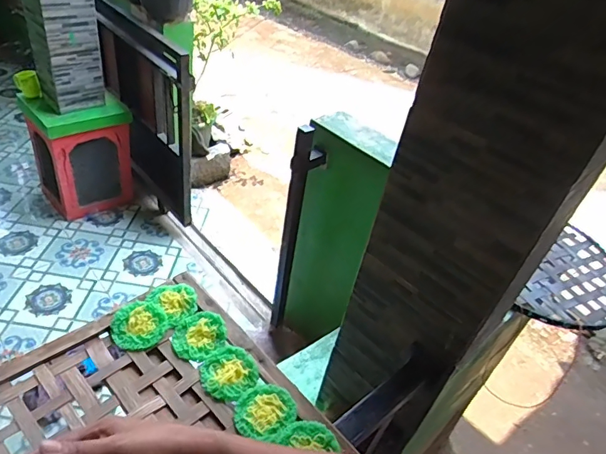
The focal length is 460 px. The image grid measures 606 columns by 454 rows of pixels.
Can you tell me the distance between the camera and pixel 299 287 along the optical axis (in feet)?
5.583

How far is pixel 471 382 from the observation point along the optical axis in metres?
1.110

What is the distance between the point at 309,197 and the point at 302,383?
61.9cm

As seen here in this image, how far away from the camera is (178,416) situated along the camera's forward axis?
1.956 feet

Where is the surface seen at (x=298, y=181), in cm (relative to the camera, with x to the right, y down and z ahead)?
(-1.6, -14.3, 144.0)

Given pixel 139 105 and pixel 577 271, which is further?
pixel 139 105

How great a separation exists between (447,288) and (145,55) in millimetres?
1838

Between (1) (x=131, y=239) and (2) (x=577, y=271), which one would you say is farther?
(1) (x=131, y=239)

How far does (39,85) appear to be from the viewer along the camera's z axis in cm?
211.0

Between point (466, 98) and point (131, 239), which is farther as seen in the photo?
point (131, 239)

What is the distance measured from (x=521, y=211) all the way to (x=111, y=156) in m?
2.139

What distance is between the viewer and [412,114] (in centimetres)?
61.2

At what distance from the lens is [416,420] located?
863 mm

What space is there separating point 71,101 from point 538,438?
2352mm

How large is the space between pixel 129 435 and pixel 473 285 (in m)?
0.467

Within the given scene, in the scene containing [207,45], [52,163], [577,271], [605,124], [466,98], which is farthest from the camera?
[207,45]

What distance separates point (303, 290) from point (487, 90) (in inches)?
48.73

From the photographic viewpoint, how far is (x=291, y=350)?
183.1 cm

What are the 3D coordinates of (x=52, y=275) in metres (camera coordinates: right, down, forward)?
(-1.126, 0.218, 2.017)

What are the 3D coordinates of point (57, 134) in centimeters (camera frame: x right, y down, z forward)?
(-109.9, -41.2, 201.0)

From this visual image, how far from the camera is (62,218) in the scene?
2336mm

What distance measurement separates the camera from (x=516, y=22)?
51.0cm

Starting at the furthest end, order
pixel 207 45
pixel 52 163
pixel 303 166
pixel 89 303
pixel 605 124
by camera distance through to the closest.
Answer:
1. pixel 207 45
2. pixel 52 163
3. pixel 89 303
4. pixel 303 166
5. pixel 605 124
